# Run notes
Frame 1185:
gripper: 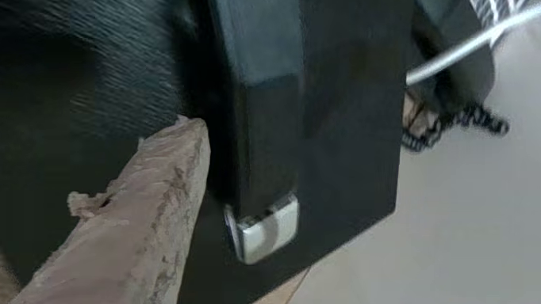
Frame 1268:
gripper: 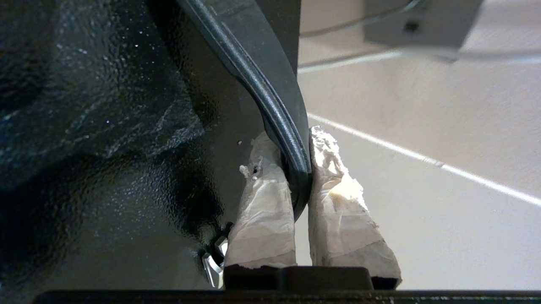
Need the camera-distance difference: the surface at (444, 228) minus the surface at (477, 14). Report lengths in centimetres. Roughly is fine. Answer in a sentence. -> I'd say 19 cm.
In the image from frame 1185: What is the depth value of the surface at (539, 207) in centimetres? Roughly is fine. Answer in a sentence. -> It's about 40 cm away.
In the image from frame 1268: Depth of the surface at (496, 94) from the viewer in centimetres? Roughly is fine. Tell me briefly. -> Around 27 cm.
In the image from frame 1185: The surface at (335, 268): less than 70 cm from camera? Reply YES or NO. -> YES
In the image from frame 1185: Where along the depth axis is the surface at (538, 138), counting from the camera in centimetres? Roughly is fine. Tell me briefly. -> 42 cm or so.
